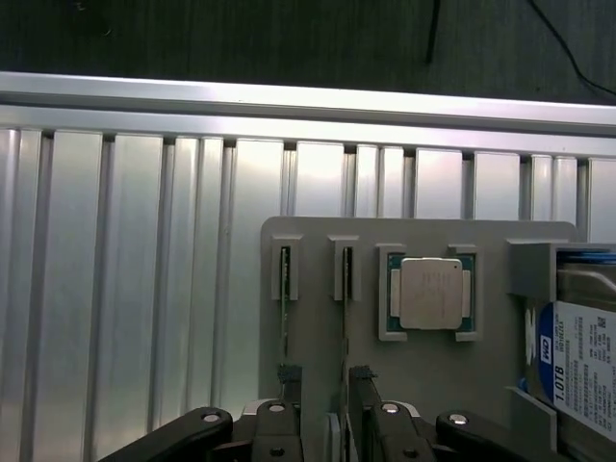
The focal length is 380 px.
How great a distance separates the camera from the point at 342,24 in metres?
1.132

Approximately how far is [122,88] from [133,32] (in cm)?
107.3

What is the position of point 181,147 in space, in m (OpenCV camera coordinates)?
(-0.083, -0.058, 0.248)

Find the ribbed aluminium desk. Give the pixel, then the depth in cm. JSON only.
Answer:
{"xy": [125, 290], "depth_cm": 24.3}

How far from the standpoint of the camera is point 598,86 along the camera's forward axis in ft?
3.835

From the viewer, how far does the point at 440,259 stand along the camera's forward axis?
229 millimetres

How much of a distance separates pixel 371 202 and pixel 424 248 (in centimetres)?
4.6

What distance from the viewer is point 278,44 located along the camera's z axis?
3.671 ft

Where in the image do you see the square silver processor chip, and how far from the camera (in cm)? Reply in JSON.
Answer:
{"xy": [431, 294], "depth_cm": 22.8}

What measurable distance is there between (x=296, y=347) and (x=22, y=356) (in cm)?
17.6

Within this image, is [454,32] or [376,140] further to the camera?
[454,32]

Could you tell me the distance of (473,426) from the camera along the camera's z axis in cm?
9.9

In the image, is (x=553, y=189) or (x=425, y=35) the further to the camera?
(x=425, y=35)

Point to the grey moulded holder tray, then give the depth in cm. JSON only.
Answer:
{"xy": [309, 240], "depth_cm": 24.2}

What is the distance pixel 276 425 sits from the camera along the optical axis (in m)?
0.099

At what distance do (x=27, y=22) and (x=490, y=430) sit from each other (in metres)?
1.493

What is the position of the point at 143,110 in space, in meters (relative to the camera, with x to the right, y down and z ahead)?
(-0.110, -0.084, 0.253)

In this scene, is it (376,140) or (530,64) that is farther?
(530,64)

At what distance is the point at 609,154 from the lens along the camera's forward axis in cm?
25.7

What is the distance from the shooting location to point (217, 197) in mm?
248
